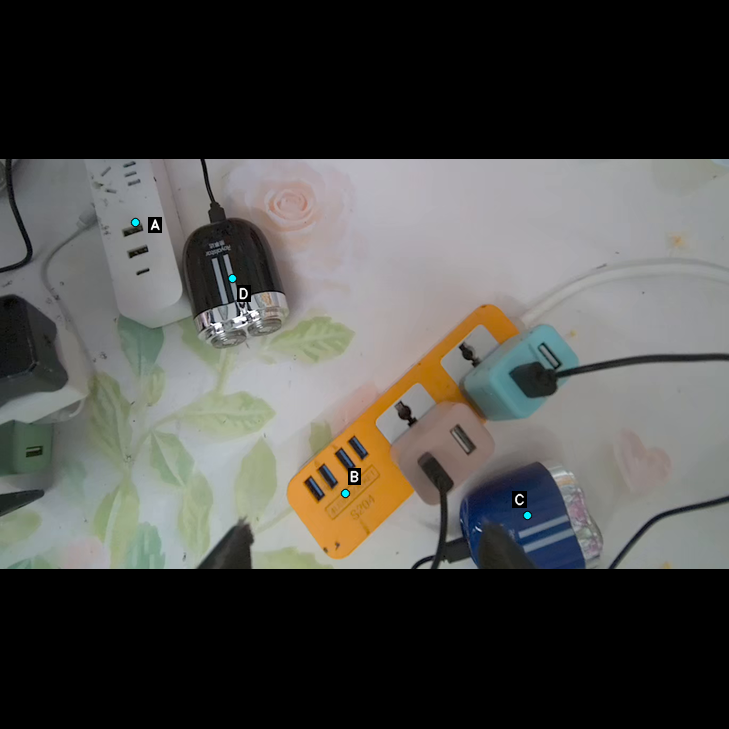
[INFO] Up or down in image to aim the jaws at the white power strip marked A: Up.
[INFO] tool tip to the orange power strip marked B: 4.2in.
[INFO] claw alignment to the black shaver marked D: Left by 3.2in, up by 0.8in.
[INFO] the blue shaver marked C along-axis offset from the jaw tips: 2.8in.
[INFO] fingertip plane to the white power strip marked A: 6.6in.
